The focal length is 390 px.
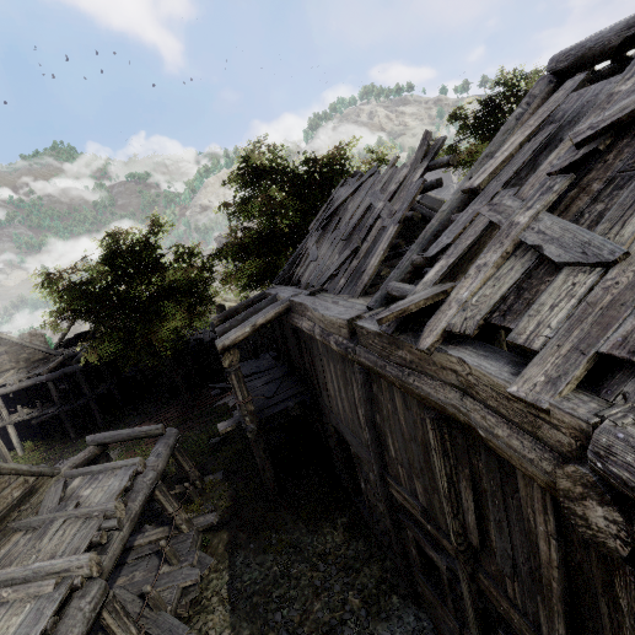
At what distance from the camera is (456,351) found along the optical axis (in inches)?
161

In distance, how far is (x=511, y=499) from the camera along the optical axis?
12.4 feet

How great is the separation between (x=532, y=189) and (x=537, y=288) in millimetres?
1853

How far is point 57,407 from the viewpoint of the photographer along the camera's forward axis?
26.6 m

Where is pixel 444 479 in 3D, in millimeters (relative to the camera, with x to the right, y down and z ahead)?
(1568, 2021, 4774)

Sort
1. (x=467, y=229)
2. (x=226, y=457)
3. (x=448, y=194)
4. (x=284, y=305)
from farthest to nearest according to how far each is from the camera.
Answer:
1. (x=448, y=194)
2. (x=226, y=457)
3. (x=284, y=305)
4. (x=467, y=229)

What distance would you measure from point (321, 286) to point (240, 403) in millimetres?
4124

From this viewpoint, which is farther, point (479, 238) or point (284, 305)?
point (284, 305)

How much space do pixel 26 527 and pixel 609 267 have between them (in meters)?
11.4

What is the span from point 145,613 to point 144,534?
3405 mm

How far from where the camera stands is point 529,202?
15.6ft

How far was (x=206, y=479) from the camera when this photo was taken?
551 inches

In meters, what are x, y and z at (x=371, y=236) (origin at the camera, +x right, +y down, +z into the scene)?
(1.39, -2.06, 10.37)

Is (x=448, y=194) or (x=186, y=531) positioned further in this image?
(x=448, y=194)

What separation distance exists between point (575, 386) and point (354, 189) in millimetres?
11807

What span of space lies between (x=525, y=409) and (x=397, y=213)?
23.9 feet

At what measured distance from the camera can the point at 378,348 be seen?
5.87 meters

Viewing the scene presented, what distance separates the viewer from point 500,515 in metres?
3.98

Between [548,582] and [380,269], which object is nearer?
[548,582]

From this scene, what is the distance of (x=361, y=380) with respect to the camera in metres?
6.91

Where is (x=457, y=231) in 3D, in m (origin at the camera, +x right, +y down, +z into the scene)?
(1.96, -1.19, 5.67)

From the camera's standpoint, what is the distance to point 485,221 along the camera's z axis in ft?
17.5

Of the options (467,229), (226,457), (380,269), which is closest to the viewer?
(467,229)
